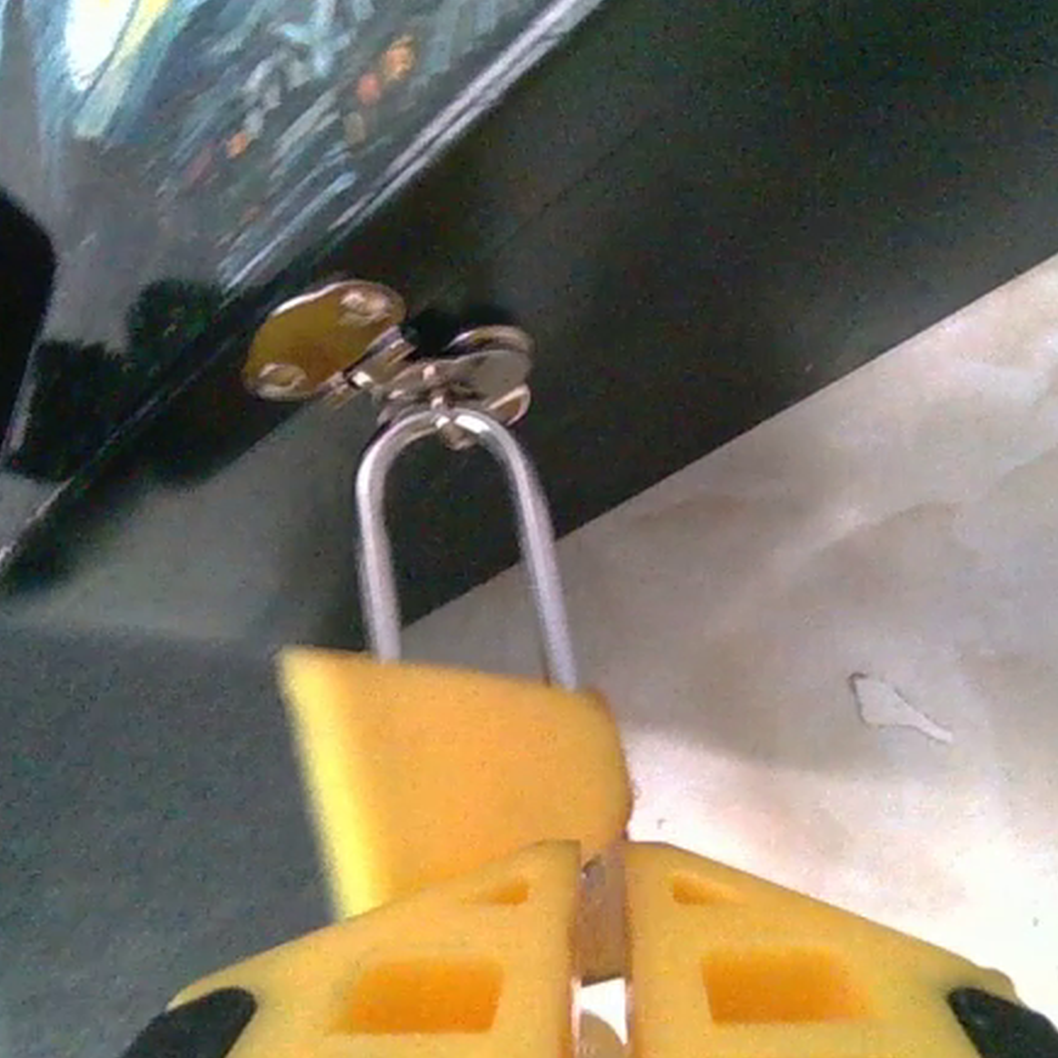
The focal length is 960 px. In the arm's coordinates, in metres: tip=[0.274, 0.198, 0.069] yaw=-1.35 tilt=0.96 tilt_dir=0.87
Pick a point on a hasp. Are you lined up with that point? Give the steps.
Hasp: at (456, 380)
Spot straight below the gripper: (873, 854)
Gap right in the image ≈ -0.025 m
Gap up in the image ≈ 0.061 m
Image right, in the arm's axes = (cos(yaw), sin(yaw)) = (cos(-1.35), sin(-1.35)) = (0.219, -0.976)
Image up, in the arm's axes = (-sin(yaw), cos(yaw)) = (0.976, 0.219)
Move = gap right * image right + gap up * image up = -0.025 * (0.219, -0.976) + 0.061 * (0.976, 0.219) = (0.054, 0.038) m
New position = tip + move = (0.274, 0.198) + (0.054, 0.038) = (0.328, 0.236) m
Length of the move = sqrt(0.054^2 + 0.038^2) = 0.066 m
Lined up (within 0.02 m)? 0.066 >= 0.02, so no
